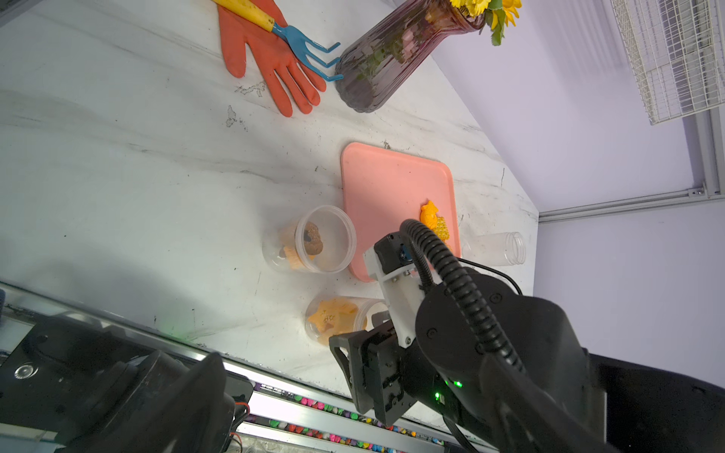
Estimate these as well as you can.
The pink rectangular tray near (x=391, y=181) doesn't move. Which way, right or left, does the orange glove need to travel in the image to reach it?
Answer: right
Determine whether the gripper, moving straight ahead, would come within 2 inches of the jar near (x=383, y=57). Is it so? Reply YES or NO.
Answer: NO
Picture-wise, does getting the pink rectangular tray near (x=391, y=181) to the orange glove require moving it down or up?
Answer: up
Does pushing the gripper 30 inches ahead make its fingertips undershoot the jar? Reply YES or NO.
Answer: NO
